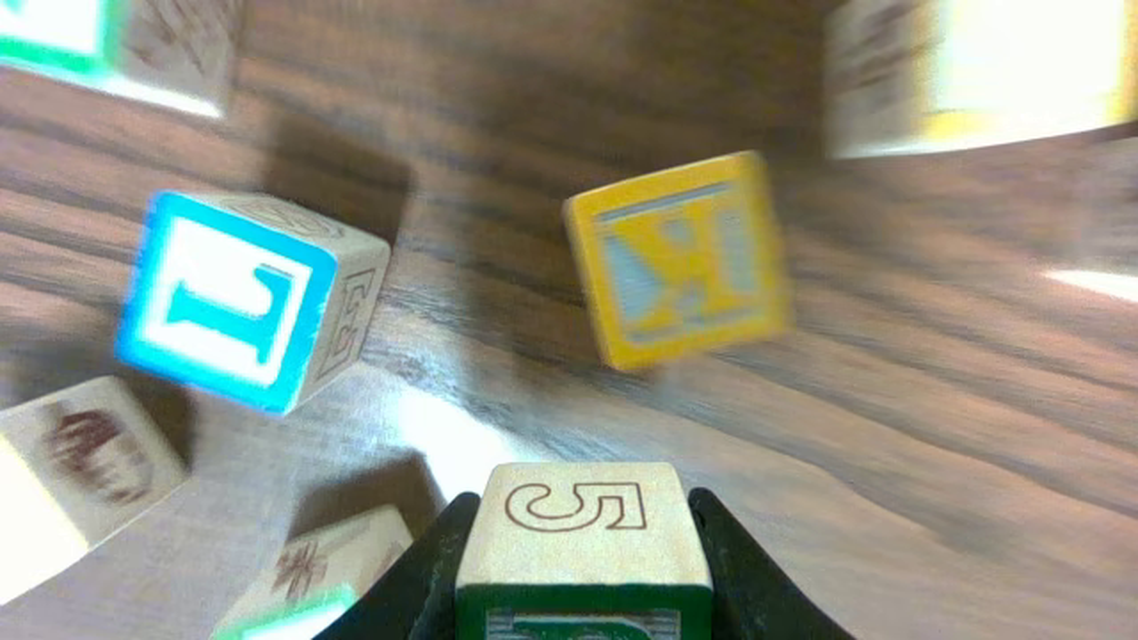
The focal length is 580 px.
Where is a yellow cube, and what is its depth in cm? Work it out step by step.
Pixel: (673, 230)
Edges: (660, 173), (702, 349)
Apparent span = sqrt((702 - 660)^2 + (349 - 173)^2) = 181 px
Physical span ≈ 3.0 cm
Depth = focal length * physical span / apparent span = 580 * 3.0 / 181 = 9.6 cm
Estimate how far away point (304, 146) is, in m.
0.120
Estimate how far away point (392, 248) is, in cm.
12.4
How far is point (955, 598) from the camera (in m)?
0.141
